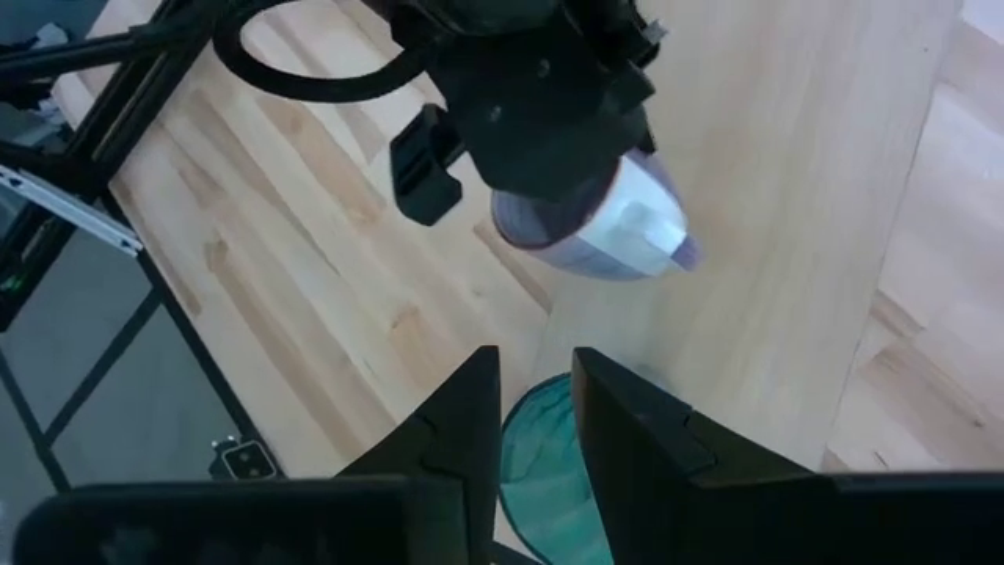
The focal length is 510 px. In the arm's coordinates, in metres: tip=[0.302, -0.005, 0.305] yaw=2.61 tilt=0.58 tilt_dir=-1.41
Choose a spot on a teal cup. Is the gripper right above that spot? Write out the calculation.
Teal cup: at (542, 448)
Going straight down, the gripper lands at: (665, 334)
Error right in the picture ≈ -0.044 m
Error up in the picture ≈ -0.049 m
Picture right, in the arm's axes = (cos(yaw), sin(yaw)) = (cos(2.61), sin(2.61)) = (-0.862, 0.507)
Picture up, in the arm's axes = (-sin(yaw), cos(yaw)) = (-0.507, -0.862)
Move = error right × picture right + error up × picture up = -0.044 × (-0.862, 0.507) + (-0.049) × (-0.507, -0.862) = (0.063, 0.020) m
New position = tip + move = (0.302, -0.005) + (0.063, 0.020) = (0.365, 0.015) m
Length of the move = √(0.063² + 0.020²) = 0.066 m
Lined up (within 0.02 m)? 0.066 ≥ 0.02, so no
